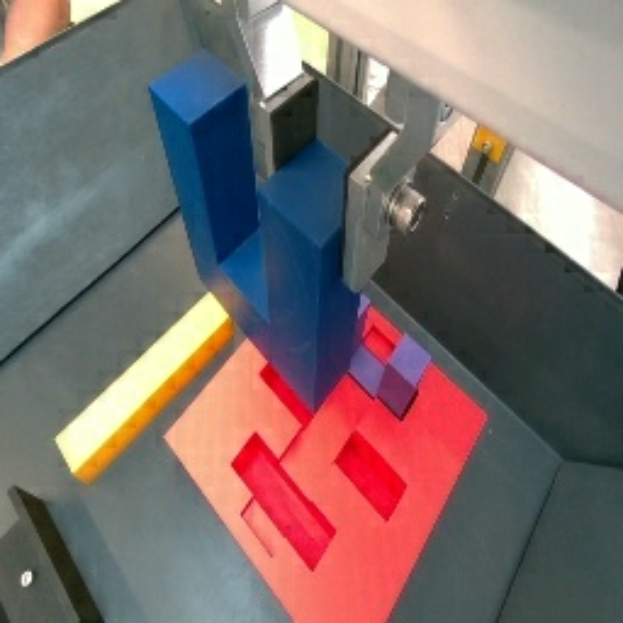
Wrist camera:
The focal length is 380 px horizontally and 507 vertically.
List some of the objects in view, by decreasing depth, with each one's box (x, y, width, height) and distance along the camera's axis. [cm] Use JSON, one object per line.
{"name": "purple block", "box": [350, 346, 35, 53], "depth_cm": 41.1}
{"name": "yellow rectangular block", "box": [56, 294, 178, 190], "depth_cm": 38.4}
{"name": "purple block", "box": [377, 336, 54, 83], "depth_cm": 34.4}
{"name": "red puzzle board", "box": [165, 341, 322, 282], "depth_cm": 34.4}

